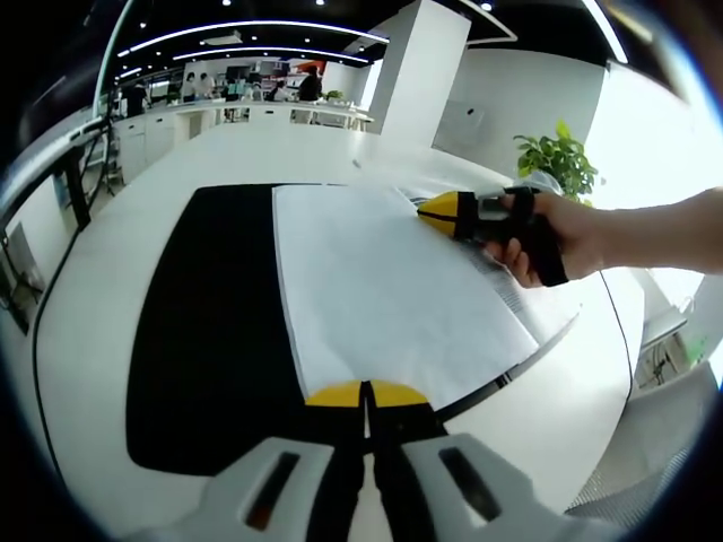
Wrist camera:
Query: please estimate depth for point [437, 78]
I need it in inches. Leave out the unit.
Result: 81.9
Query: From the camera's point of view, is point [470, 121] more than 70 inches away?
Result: yes
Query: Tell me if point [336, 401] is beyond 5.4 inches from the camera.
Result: no
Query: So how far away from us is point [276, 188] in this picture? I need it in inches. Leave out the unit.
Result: 11.4
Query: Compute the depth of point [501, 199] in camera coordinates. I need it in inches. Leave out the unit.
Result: 8.4
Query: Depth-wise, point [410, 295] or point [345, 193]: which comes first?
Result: point [410, 295]
